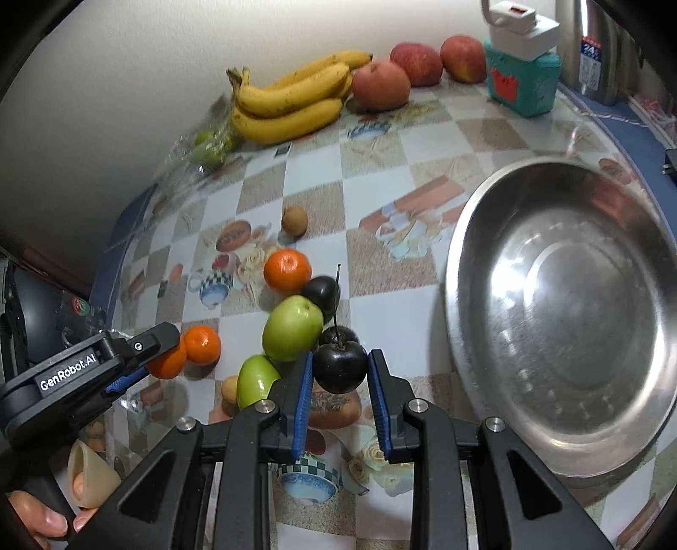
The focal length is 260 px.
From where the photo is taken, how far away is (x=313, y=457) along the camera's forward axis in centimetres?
15.7

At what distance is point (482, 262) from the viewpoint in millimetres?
155

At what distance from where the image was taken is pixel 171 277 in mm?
296

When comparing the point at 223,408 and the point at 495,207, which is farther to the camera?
the point at 223,408

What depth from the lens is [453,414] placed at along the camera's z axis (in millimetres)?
138

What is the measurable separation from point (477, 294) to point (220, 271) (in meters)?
0.242

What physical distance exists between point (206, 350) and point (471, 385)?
7.98 inches

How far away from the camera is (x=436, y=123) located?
22.6cm

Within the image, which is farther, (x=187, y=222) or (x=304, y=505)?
(x=187, y=222)

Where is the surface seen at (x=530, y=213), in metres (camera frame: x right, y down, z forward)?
(0.152, -0.062, 0.156)

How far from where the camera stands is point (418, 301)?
0.174 metres

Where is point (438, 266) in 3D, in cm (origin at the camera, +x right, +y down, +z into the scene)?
(7.3, -1.8, 17.7)

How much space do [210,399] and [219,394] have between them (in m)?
0.014

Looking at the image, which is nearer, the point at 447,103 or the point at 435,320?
the point at 435,320

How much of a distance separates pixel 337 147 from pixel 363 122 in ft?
0.173

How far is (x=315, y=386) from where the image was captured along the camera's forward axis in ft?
0.587

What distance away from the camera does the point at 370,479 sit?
0.139 meters

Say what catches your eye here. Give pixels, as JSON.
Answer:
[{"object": "steel bowl", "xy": [563, 313]}]
